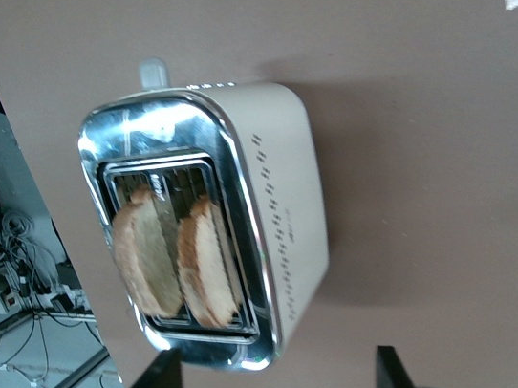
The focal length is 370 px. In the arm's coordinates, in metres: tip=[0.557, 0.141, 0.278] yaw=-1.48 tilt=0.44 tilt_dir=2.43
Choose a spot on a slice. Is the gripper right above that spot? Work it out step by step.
Slice: at (143, 262)
Where the gripper would land: (376, 180)
Gap right in the image ≈ -0.138 m
Gap up in the image ≈ -0.012 m
Image right, in the arm's axes = (cos(yaw), sin(yaw)) = (cos(-1.48), sin(-1.48)) = (0.091, -0.996)
Image up, in the arm's axes = (-sin(yaw), cos(yaw)) = (0.996, 0.091)
Move = gap right * image right + gap up * image up = -0.138 * (0.091, -0.996) + (-0.012) * (0.996, 0.091) = (-0.025, 0.136) m
Target = tip + move = (0.557, 0.141) + (-0.025, 0.136) = (0.532, 0.277) m
Length of the move = sqrt((-0.025)^2 + 0.136^2) = 0.138 m
Lined up (within 0.02 m)? 0.138 >= 0.02, so no
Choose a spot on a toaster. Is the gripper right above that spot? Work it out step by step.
Toaster: at (230, 143)
Where the gripper would land: (376, 180)
Gap right in the image ≈ -0.078 m
Gap up in the image ≈ 0.071 m
Image right, in the arm's axes = (cos(yaw), sin(yaw)) = (cos(-1.48), sin(-1.48)) = (0.091, -0.996)
Image up, in the arm's axes = (-sin(yaw), cos(yaw)) = (0.996, 0.091)
Move = gap right * image right + gap up * image up = -0.078 * (0.091, -0.996) + 0.071 * (0.996, 0.091) = (0.064, 0.084) m
Target = tip + move = (0.557, 0.141) + (0.064, 0.084) = (0.621, 0.225) m
Length of the move = sqrt(0.064^2 + 0.084^2) = 0.106 m
Lined up (within 0.02 m)? 0.106 >= 0.02, so no
